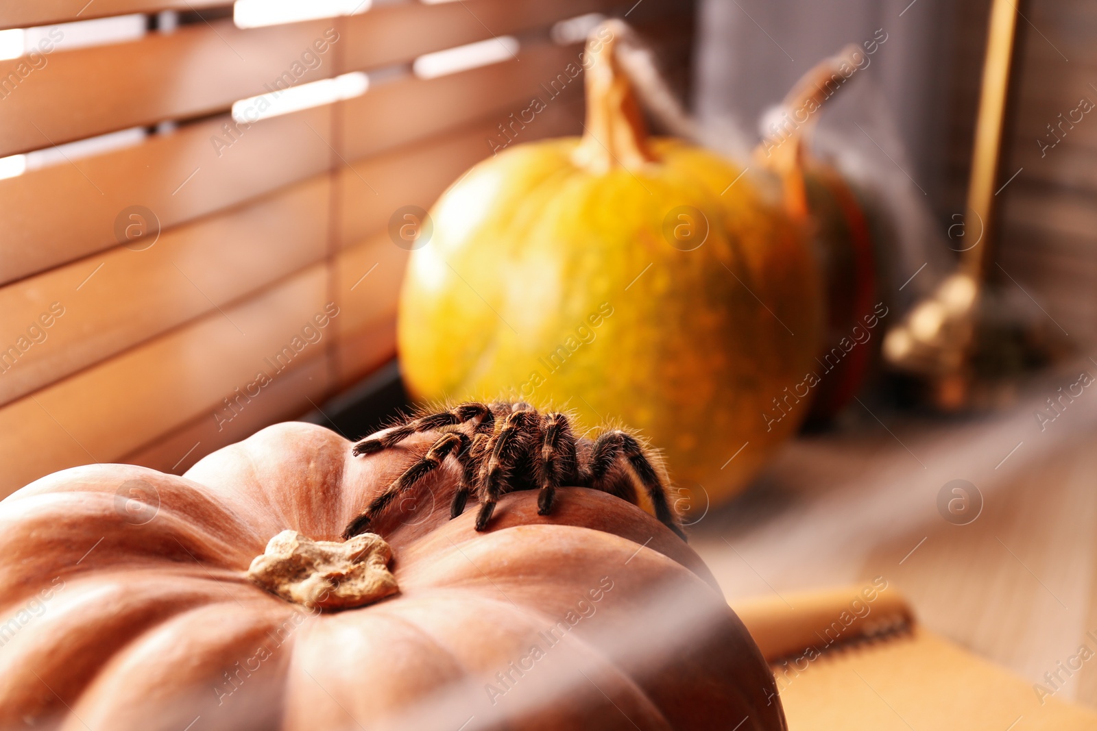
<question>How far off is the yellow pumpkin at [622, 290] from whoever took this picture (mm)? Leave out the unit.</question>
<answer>696</answer>
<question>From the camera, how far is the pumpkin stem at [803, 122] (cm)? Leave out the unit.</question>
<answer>84.1</answer>
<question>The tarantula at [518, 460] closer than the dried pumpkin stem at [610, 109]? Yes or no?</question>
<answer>Yes.</answer>
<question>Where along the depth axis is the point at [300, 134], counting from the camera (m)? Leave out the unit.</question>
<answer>0.730</answer>
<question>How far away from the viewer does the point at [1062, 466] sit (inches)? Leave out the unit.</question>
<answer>34.6</answer>
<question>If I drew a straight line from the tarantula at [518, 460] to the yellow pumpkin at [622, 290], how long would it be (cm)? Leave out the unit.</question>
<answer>23.0</answer>
